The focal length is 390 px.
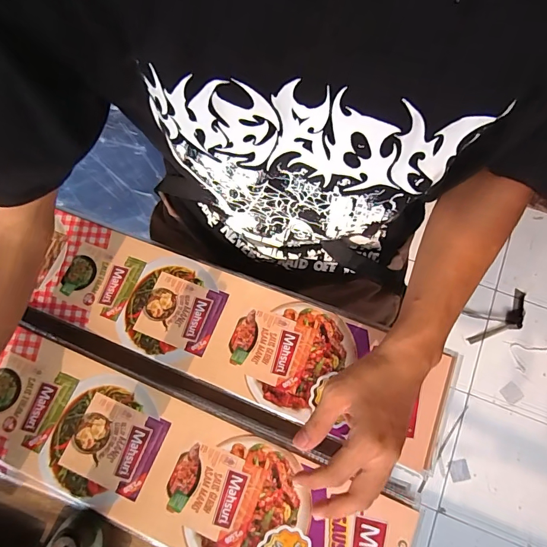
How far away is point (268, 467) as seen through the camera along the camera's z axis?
0.401 meters

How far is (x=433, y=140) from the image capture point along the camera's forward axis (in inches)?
9.38

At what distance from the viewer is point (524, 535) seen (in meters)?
1.063

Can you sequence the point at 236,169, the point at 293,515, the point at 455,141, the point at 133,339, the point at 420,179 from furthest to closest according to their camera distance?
the point at 133,339
the point at 293,515
the point at 236,169
the point at 420,179
the point at 455,141

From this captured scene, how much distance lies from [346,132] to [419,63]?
0.060m

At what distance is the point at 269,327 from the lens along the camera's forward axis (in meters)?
0.458

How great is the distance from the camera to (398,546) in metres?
0.374

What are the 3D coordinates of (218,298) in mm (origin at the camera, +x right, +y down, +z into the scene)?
(-66, 30, 471)

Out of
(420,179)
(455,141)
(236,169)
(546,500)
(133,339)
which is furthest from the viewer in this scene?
(546,500)

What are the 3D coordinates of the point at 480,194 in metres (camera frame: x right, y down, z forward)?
(0.191, -0.073, 0.363)

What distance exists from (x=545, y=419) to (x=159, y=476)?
1168mm

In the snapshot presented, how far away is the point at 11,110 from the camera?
0.257m

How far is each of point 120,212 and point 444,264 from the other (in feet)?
3.476

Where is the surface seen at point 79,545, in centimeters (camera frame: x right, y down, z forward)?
(-17.8, 24.9, 36.1)

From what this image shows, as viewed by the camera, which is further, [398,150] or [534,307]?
[534,307]

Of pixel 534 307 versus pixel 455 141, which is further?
pixel 534 307

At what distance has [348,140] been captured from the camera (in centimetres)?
24.9

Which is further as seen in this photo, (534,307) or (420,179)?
(534,307)

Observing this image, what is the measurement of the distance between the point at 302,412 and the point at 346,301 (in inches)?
7.11

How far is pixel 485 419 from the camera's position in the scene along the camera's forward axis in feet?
3.682

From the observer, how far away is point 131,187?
1214 millimetres

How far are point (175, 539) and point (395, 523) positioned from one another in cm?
21.4

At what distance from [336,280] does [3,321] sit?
0.376 meters
